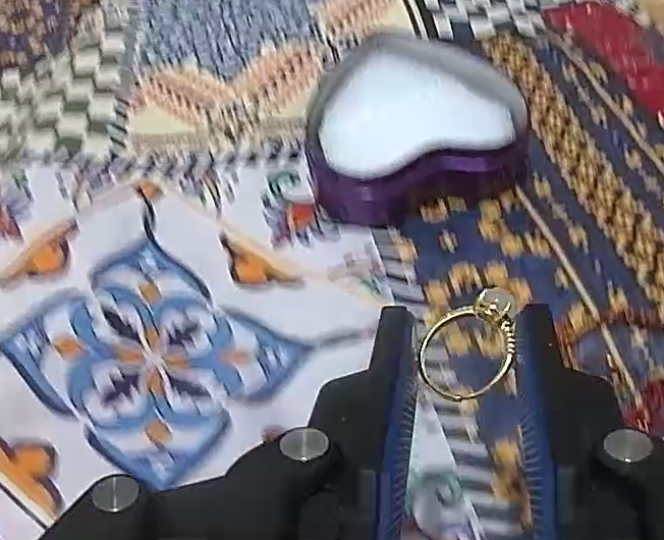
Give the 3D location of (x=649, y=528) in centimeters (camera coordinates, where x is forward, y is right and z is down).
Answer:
(6.2, 3.5, 3.2)

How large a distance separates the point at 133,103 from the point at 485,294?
202 millimetres

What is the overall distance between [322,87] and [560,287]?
0.458 ft

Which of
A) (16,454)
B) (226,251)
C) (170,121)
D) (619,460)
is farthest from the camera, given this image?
(170,121)

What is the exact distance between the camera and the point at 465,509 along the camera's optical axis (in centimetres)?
18.9

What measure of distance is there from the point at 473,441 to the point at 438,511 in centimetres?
2.9

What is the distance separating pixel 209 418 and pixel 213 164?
0.435 ft

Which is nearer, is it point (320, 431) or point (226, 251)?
point (320, 431)

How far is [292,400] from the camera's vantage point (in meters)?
0.216

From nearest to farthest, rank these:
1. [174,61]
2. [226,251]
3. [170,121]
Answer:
[226,251] → [170,121] → [174,61]

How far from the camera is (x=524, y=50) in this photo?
33.5 centimetres

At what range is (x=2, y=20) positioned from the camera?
1.479 ft

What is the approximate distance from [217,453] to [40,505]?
0.061m

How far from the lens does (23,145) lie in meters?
0.277

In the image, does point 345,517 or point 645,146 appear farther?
point 645,146

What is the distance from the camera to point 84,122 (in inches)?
11.55

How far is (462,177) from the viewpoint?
264mm

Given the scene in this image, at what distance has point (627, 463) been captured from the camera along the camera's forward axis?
2.84 inches

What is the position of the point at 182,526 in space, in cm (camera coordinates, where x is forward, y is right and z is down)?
(7.3, -2.0, 3.2)

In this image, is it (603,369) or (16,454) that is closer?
(16,454)

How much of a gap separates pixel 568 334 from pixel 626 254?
50 millimetres

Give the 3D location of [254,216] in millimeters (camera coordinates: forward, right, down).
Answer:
(278, -35, -23)

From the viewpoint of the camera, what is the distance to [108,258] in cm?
24.1
